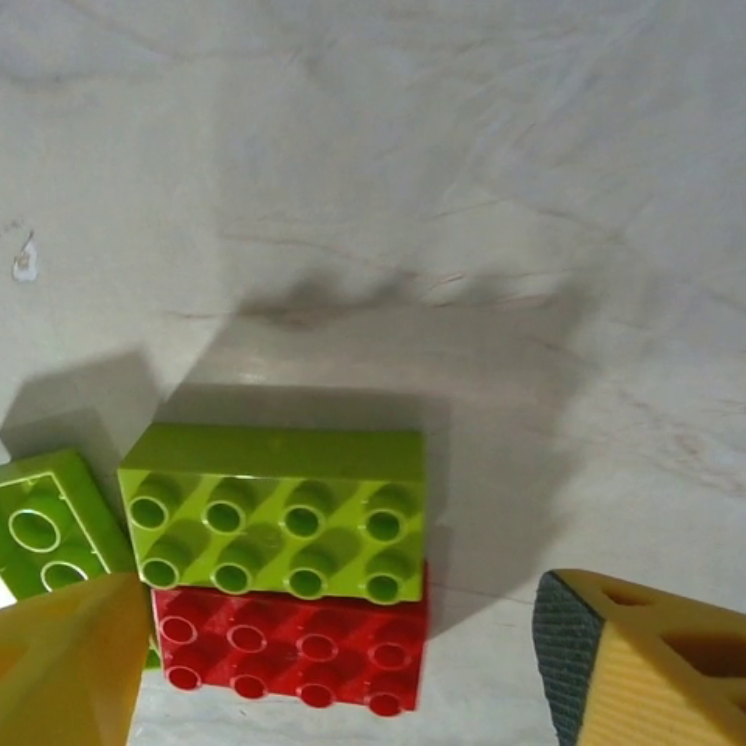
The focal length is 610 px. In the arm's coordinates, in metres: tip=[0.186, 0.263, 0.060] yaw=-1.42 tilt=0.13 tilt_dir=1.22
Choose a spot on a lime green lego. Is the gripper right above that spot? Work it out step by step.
Lime green lego: pixel (310, 513)
Spot straight below the gripper: (358, 491)
Offset right in the image ≈ -0.010 m
Offset up in the image ≈ -0.006 m
Image right, in the arm's axes = (cos(yaw), sin(yaw)) = (cos(-1.42), sin(-1.42)) = (0.150, -0.989)
Image up, in the arm's axes = (-sin(yaw), cos(yaw)) = (0.989, 0.150)
Move = offset right × image right + offset up × image up = -0.010 × (0.150, -0.989) + (-0.006) × (0.989, 0.150) = (-0.007, 0.009) m
Goal = tip + move = (0.186, 0.263) + (-0.007, 0.009) = (0.179, 0.272) m
Length of the move = √((-0.007)² + 0.009²) = 0.011 m
Lined up (within 0.02 m)? 0.011 < 0.02, so yes
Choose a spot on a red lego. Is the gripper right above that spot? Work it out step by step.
Red lego: pixel (324, 651)
Spot straight below the gripper: (358, 491)
Offset right in the image ≈ -0.007 m
Offset up in the image ≈ -0.042 m
Image right, in the arm's axes = (cos(yaw), sin(yaw)) = (cos(-1.42), sin(-1.42)) = (0.150, -0.989)
Image up, in the arm's axes = (-sin(yaw), cos(yaw)) = (0.989, 0.150)
Move = offset right × image right + offset up × image up = -0.007 × (0.150, -0.989) + (-0.042) × (0.989, 0.150) = (-0.043, 0.001) m
Goal = tip + move = (0.186, 0.263) + (-0.043, 0.001) = (0.143, 0.264) m
Length of the move = √((-0.043)² + 0.001²) = 0.043 m
Lined up (within 0.02 m)? 0.043 ≥ 0.02, so no
